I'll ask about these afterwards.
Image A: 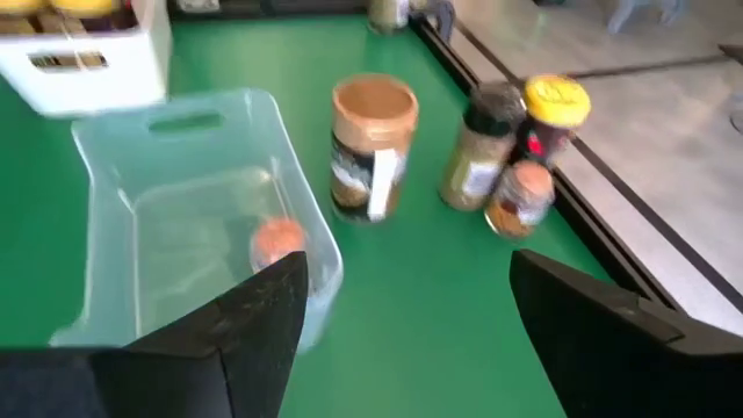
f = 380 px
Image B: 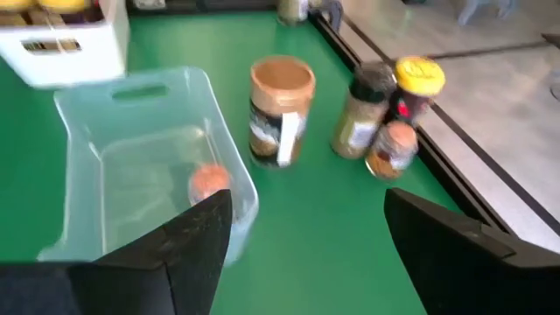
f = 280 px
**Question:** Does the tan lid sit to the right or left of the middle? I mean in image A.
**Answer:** right

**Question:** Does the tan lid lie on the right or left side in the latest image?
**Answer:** right

